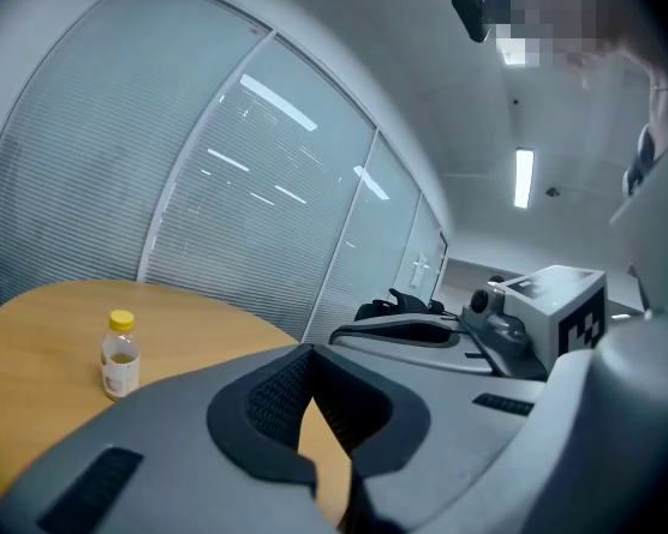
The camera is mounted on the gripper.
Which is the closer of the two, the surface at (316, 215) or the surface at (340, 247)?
the surface at (316, 215)
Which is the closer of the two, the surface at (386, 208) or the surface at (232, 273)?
the surface at (232, 273)
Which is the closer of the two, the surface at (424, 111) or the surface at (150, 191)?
the surface at (150, 191)
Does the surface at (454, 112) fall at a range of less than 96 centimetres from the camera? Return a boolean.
false
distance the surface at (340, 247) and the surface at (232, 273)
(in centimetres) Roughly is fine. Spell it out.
seventy-nine centimetres
